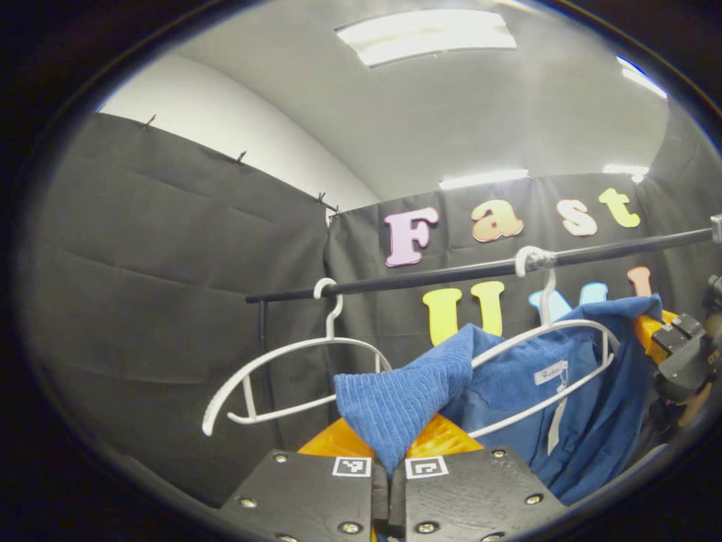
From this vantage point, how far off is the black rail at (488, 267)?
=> 228 mm
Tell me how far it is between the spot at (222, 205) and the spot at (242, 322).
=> 562 mm
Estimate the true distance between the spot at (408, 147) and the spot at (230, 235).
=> 1946 mm
